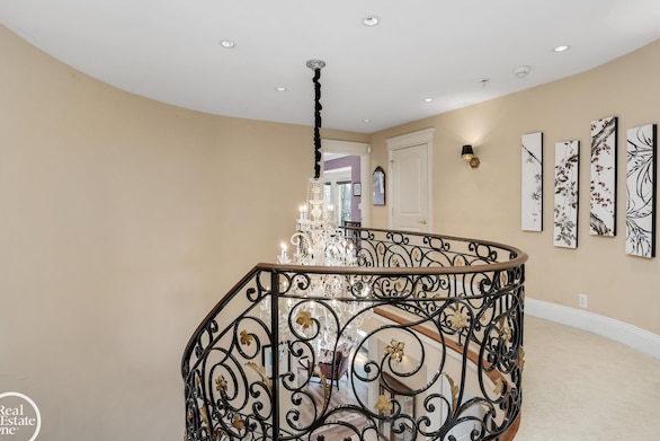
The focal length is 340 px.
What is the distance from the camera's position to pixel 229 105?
4.62 meters

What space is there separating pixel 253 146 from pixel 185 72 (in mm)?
2004

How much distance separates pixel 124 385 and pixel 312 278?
275 centimetres

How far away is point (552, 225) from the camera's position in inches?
144

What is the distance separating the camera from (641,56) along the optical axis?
2.88 meters

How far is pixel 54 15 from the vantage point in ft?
8.03

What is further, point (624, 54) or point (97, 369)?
point (97, 369)

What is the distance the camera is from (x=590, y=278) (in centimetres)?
335

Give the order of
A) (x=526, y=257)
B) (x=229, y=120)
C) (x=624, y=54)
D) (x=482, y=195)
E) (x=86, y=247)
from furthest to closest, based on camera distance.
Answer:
1. (x=229, y=120)
2. (x=482, y=195)
3. (x=86, y=247)
4. (x=624, y=54)
5. (x=526, y=257)

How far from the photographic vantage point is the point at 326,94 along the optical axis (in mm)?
4086

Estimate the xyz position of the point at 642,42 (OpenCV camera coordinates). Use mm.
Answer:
(2598, -1480, 2774)

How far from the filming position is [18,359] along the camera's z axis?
2.76m

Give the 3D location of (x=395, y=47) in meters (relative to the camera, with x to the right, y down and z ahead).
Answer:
(0.56, -1.45, 2.86)

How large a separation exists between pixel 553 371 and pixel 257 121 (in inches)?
191

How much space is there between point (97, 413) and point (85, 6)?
3.76 m

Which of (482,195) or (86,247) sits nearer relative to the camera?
(86,247)

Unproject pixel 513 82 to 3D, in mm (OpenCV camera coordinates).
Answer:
(1980, -1487, 3648)

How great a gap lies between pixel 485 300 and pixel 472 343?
1.71 m

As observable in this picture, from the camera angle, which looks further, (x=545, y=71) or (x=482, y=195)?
(x=482, y=195)

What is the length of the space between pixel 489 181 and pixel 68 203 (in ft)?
15.1

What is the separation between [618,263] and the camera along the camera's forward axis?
3.12 meters

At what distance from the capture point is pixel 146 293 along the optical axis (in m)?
4.27

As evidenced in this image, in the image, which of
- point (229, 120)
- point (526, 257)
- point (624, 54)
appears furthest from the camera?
point (229, 120)
